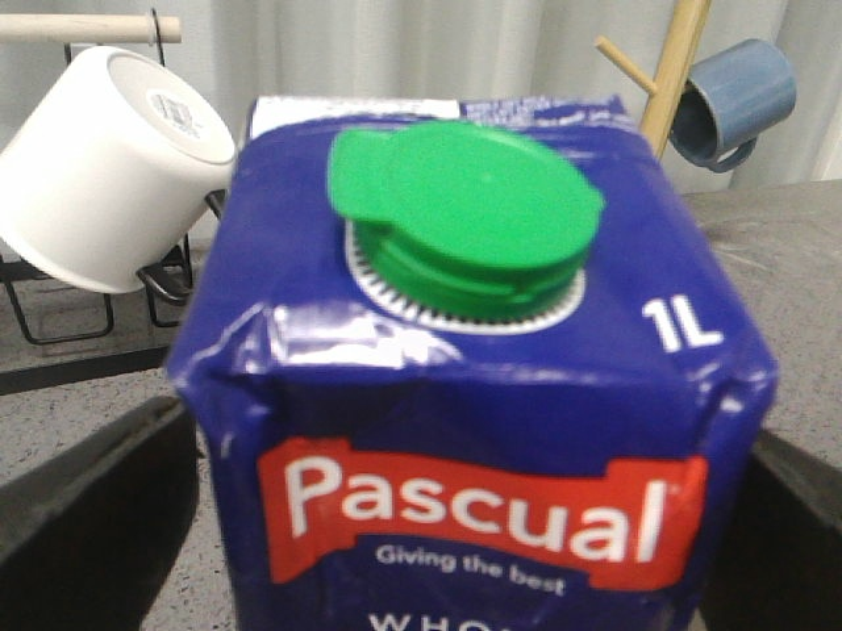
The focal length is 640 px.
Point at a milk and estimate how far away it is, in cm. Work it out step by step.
Pixel: (475, 396)
Edge pixels: (167, 364), (775, 364)
Apparent span = 775 − 167 = 608 px
Physical span ≈ 5.9 cm
Distance from the camera = focal length × physical span ÷ apparent span = 640 × 5.9 ÷ 608 = 6.2 cm
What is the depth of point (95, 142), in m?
0.28
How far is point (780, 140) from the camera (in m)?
0.72
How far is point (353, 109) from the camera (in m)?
0.10
